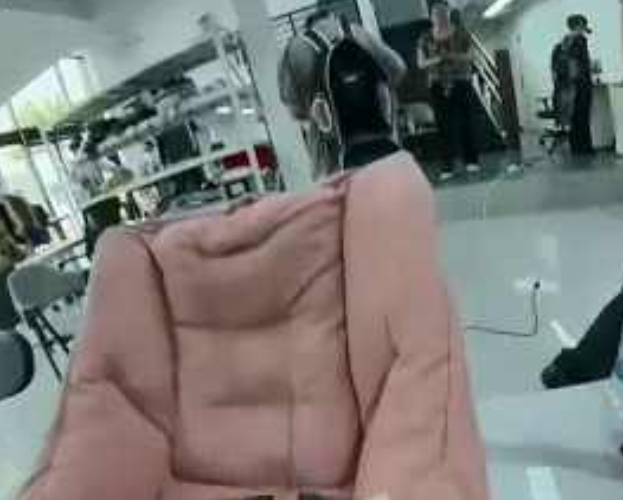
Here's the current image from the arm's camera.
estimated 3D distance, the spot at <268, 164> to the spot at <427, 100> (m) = 1.835
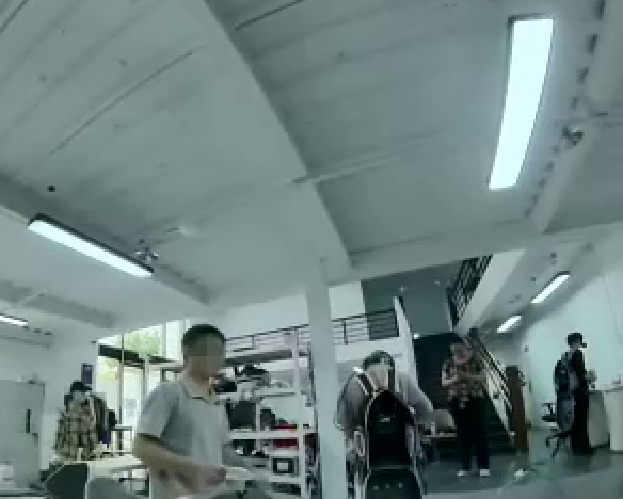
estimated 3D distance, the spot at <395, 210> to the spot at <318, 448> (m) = 2.342
